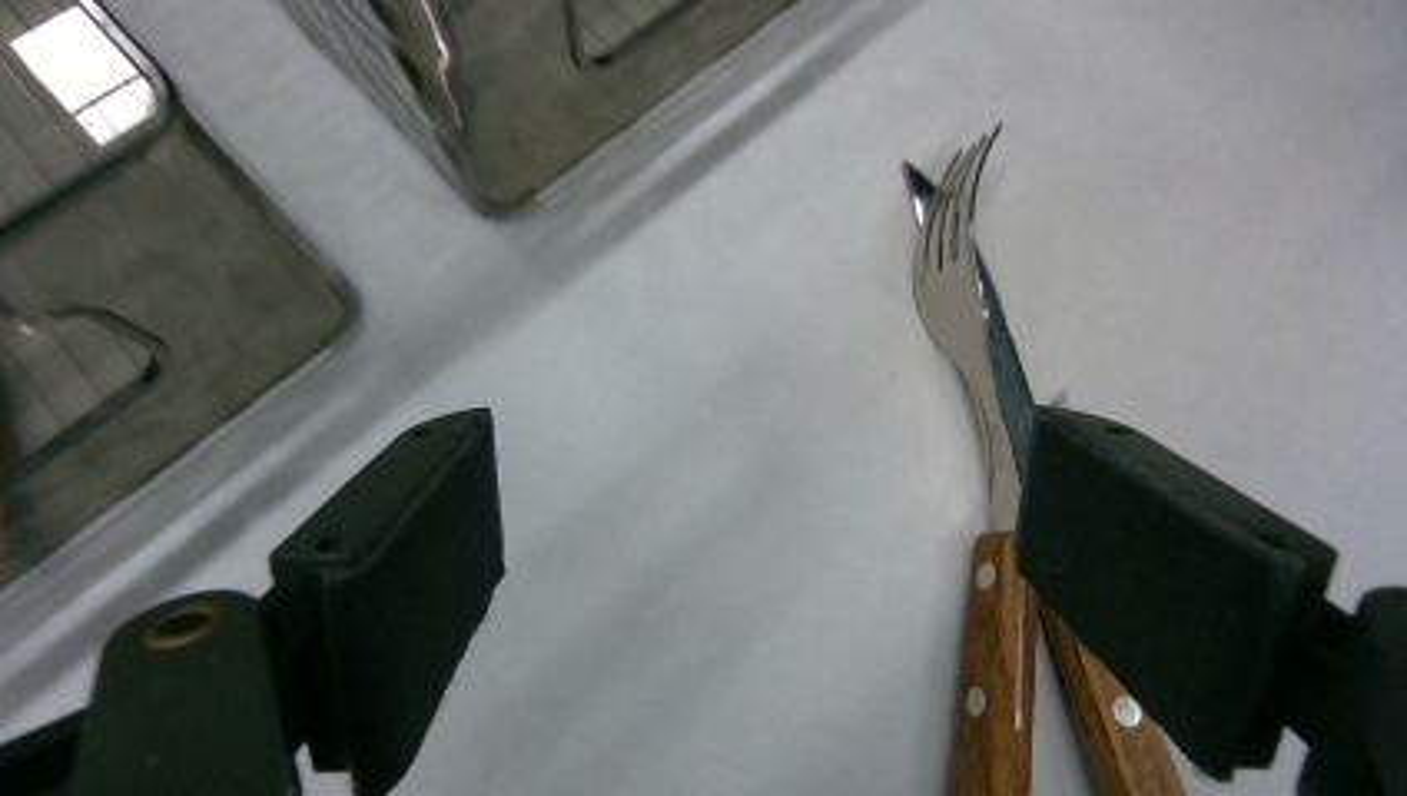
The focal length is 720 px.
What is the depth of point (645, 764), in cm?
15.5
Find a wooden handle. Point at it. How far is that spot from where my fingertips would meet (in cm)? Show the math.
Where the fingertips would meet: pixel (764, 446), depth ≈ 11.4 cm
Wooden handle: pixel (1000, 645), depth ≈ 15.3 cm
Ahead = object depth - fingertip depth = 15.3 - 11.4 = 3.9 cm
Right of the fingertips ≈ 5.4 cm
Down from the fingertips ≈ 4.5 cm
Straight-line distance = sqrt(ahead^2 + right^2 + down^2) = sqrt(3.9^2 + 5.4^2 + 4.5^2) = 8.0 cm
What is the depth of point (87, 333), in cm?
12.4
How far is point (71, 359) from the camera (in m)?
0.127
